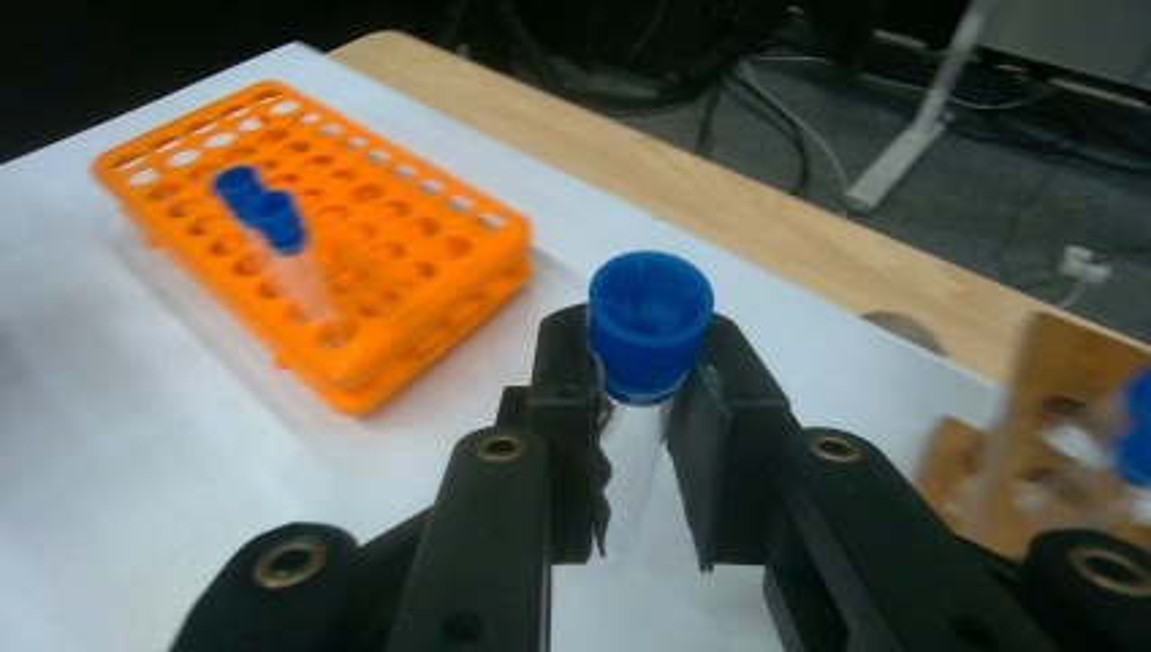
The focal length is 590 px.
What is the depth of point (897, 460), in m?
0.258
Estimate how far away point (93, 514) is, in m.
0.251
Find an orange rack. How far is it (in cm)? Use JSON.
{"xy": [416, 245], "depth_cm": 28.4}
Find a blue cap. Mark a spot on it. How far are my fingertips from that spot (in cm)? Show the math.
Where the fingertips would meet: at (620, 359), depth ~ 11.2 cm
Blue cap: at (270, 210), depth ~ 20.4 cm
Ahead = object depth - fingertip depth = 20.4 - 11.2 = 9.2 cm
Right of the fingertips ~ -11.4 cm
Down from the fingertips ~ -4.6 cm
Distance = sqrt(ahead**2 + right**2 + down**2) = sqrt(9.2**2 + (-11.4)**2 + (-4.6)**2) = 15.4 cm
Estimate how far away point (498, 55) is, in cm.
150.7
